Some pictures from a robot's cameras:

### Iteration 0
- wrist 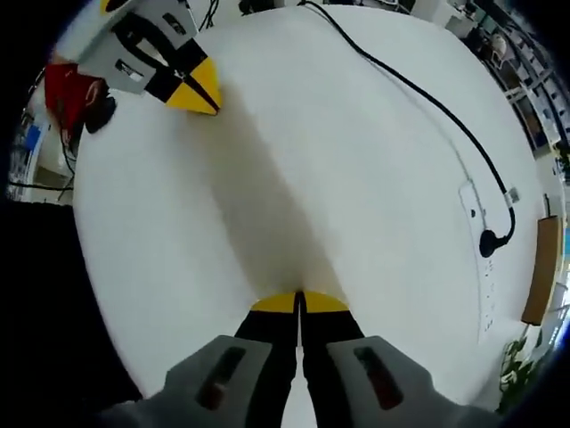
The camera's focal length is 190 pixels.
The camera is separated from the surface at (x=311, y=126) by 168 millimetres.

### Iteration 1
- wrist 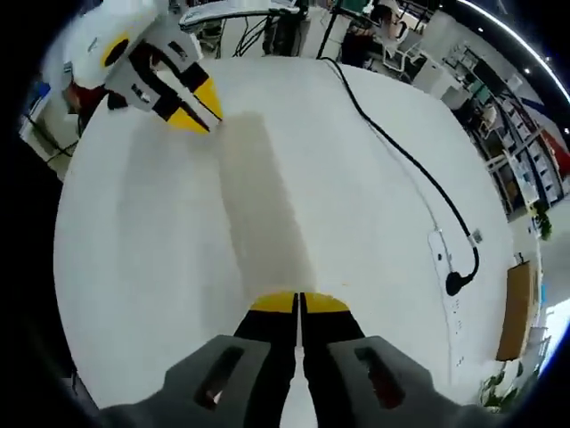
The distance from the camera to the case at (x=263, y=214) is 183 millimetres.
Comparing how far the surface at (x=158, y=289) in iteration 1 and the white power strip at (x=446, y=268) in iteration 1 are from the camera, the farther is the white power strip at (x=446, y=268) in iteration 1.
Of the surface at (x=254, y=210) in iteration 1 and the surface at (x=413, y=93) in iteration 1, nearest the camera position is the surface at (x=254, y=210) in iteration 1.
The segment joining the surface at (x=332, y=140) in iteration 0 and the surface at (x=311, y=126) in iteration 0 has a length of 24 millimetres.
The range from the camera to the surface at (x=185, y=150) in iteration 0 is 162 millimetres.
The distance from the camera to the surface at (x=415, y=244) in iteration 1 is 210 millimetres.
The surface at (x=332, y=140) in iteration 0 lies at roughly 166 millimetres from the camera.
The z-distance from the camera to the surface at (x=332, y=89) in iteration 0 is 176 millimetres.
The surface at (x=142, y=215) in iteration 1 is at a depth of 152 millimetres.
